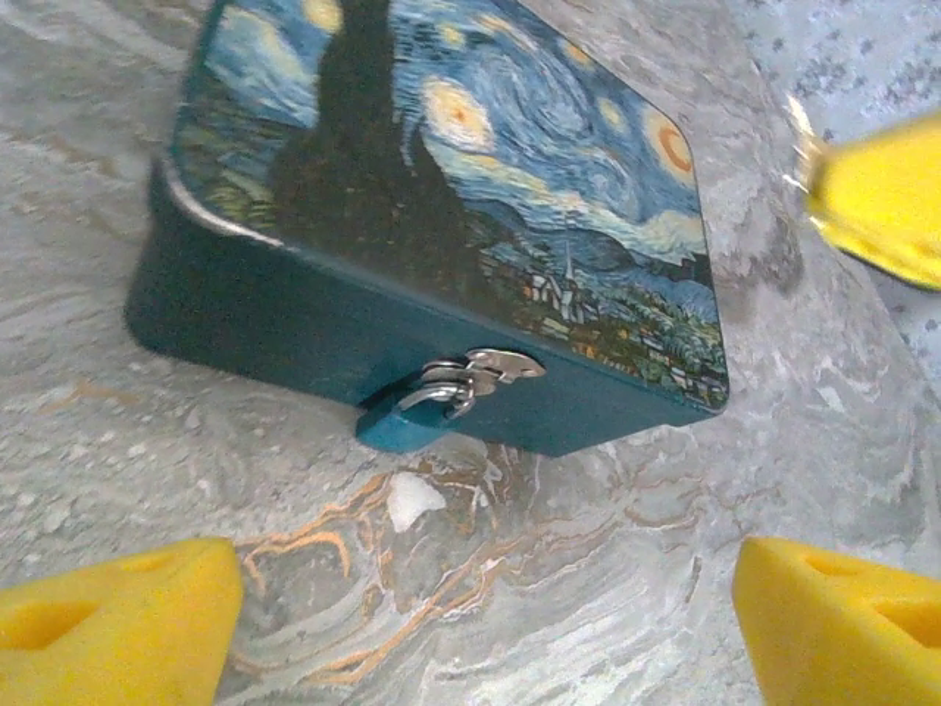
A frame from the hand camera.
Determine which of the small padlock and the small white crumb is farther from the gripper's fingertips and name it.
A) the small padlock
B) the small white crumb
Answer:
B
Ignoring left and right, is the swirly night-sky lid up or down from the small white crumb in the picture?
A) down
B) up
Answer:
B
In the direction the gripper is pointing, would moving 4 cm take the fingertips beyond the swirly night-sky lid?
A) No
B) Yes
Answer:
A
